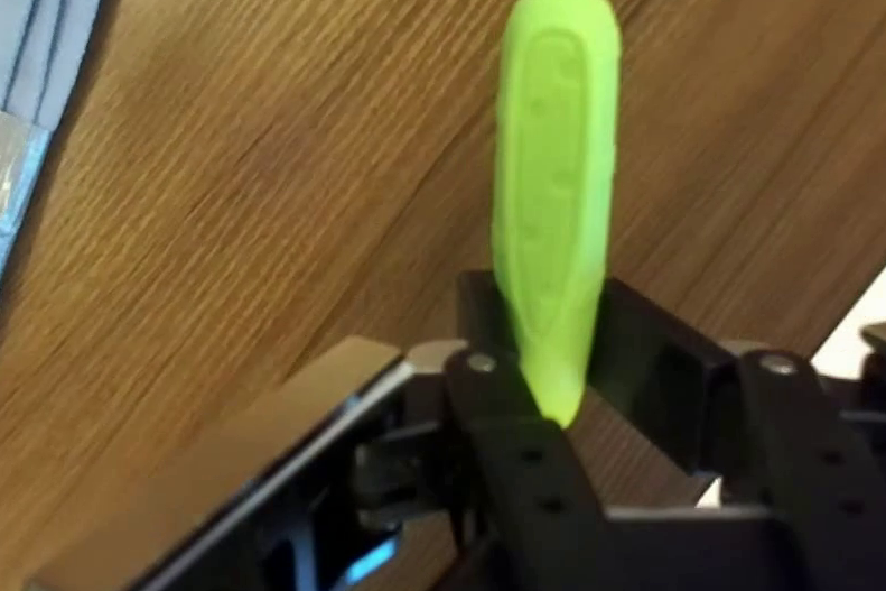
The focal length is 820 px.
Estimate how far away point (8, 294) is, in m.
0.244
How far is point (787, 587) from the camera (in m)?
0.081
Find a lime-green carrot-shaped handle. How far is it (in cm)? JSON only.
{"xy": [557, 157], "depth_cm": 14.5}
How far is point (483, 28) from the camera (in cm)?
25.9
